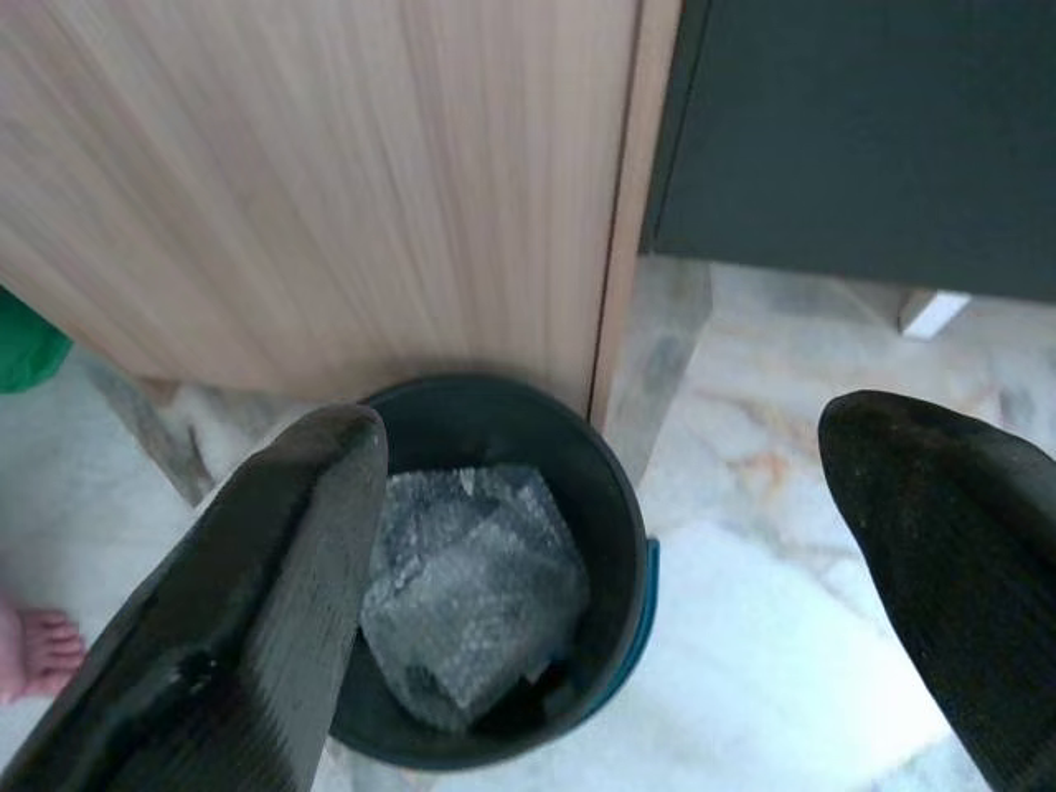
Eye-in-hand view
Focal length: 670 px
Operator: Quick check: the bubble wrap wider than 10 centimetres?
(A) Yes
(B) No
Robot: (A)
